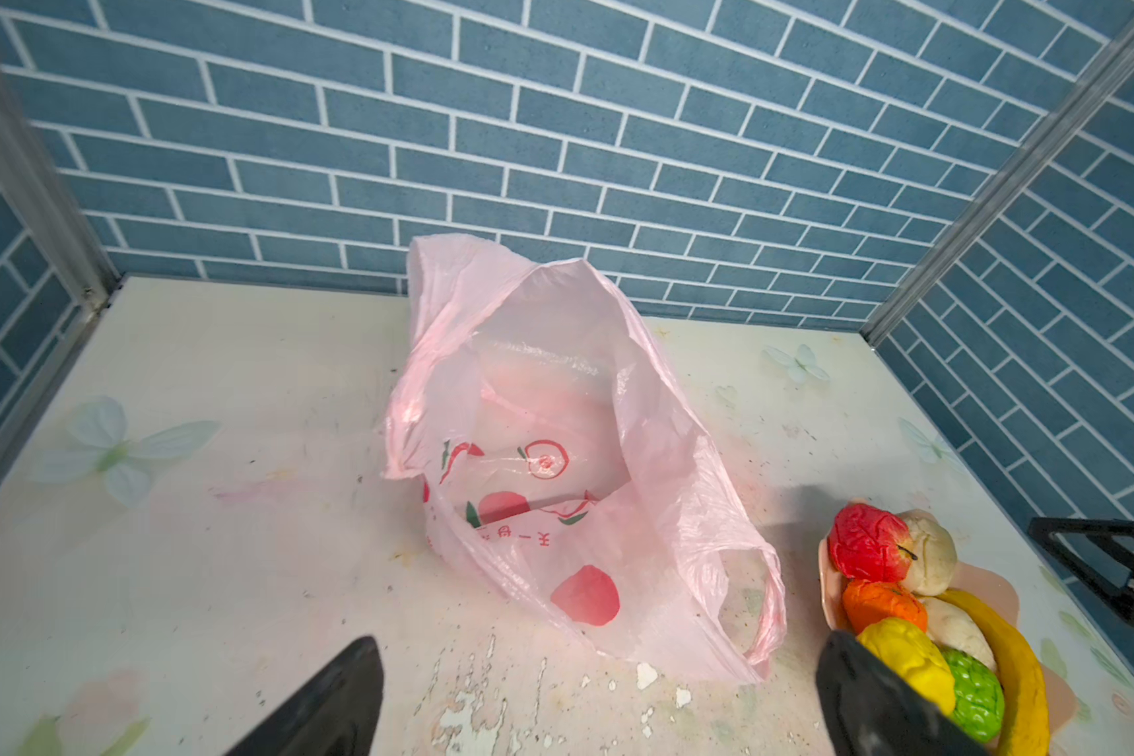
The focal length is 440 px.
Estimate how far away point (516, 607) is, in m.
0.39
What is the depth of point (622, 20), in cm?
45.0
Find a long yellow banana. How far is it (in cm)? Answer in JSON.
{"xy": [1026, 721], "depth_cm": 37.7}
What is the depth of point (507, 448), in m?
0.49
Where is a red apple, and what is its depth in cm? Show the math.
Location: (872, 545)
Opposite edges: (860, 578), (885, 511)
Size in the image = sqrt((885 - 860)^2 + (578 - 511)^2) = 72 px
Actual size: about 6.6 cm
Distance = focal length * actual size / size in the image = 440 * 6.6 / 72 = 40.3 cm
